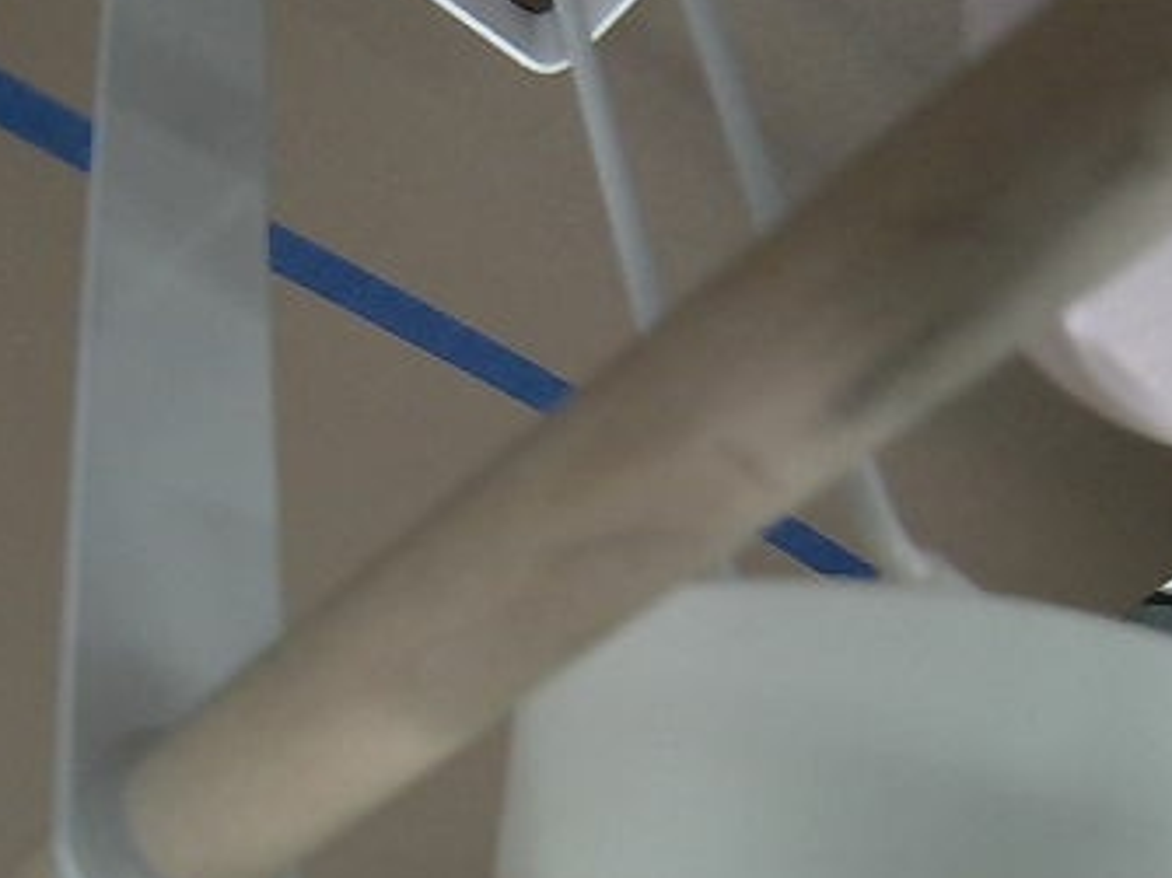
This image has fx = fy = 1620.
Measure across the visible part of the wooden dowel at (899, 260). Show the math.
Actual span ≈ 1.3 cm
Opposite edges: (838, 176), (984, 377)
Apparent span = sqrt((984 - 838)^2 + (377 - 176)^2) = 248 px
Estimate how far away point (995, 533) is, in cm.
39.5
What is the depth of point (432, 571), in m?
0.099
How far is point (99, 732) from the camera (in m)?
0.120
